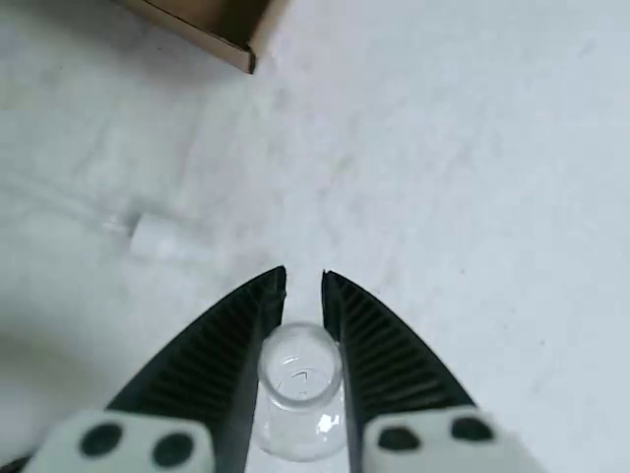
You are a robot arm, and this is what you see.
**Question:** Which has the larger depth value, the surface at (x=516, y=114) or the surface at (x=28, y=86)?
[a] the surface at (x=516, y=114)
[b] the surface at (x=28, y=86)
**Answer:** [a] the surface at (x=516, y=114)

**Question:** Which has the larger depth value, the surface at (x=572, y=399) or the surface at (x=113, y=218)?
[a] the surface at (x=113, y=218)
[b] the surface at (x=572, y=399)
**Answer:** [b] the surface at (x=572, y=399)

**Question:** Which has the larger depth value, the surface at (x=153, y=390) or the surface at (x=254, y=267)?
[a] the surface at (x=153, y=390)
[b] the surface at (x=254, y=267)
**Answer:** [b] the surface at (x=254, y=267)

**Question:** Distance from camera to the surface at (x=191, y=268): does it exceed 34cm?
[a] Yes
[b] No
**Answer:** [b] No

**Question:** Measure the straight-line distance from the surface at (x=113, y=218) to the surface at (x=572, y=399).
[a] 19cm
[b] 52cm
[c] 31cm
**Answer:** [c] 31cm

